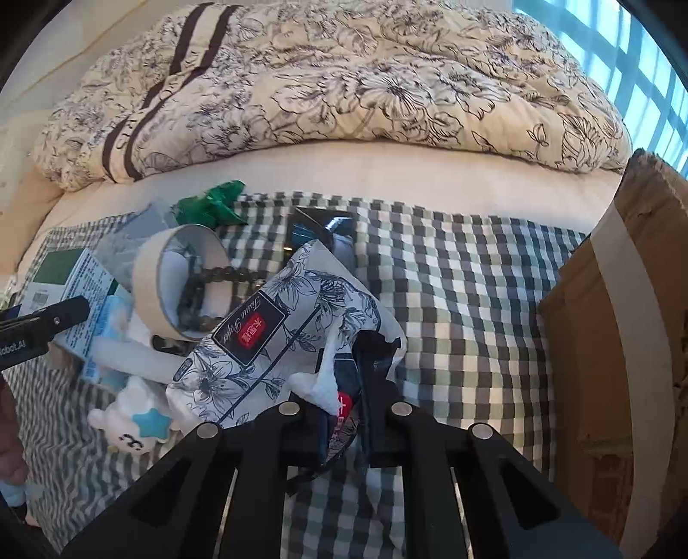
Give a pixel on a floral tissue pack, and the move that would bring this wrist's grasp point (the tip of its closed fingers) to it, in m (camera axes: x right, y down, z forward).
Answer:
[275, 344], offset (-0.031, -0.012, -0.015)

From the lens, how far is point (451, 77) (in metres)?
0.253

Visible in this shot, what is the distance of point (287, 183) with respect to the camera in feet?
0.883

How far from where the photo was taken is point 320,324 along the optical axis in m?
0.117

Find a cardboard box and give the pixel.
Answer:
(624,323)

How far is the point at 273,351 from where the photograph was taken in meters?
0.114

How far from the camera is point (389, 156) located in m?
0.281

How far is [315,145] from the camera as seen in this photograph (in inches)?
12.10

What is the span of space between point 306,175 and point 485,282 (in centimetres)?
21.1

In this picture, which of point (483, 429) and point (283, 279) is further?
point (283, 279)

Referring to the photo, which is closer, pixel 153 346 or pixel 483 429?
pixel 483 429

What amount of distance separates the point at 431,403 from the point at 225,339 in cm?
11.7

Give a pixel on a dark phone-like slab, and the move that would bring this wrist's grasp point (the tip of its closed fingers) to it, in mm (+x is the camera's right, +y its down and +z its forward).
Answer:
(323, 228), offset (-15, -77, 44)

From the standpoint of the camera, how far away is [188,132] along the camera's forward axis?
28.5cm

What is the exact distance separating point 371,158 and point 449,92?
14.2cm

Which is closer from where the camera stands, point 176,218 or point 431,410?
point 431,410

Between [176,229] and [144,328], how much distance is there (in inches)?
2.92

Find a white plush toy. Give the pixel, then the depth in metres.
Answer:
[138, 417], 0.111 metres

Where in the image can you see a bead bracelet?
(215, 276)

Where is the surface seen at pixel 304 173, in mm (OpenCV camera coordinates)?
(-44, -129, 276)

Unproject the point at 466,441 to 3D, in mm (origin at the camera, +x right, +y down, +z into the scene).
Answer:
(37, 46, 65)

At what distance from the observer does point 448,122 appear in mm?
248
